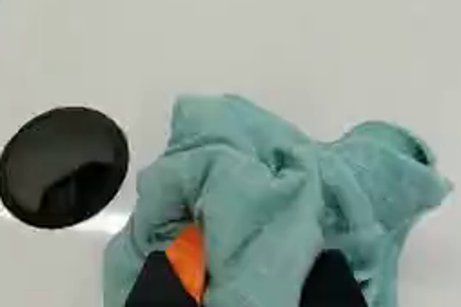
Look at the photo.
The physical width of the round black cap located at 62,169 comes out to 3.6 in.
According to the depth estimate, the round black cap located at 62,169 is 11.4 in from the camera.
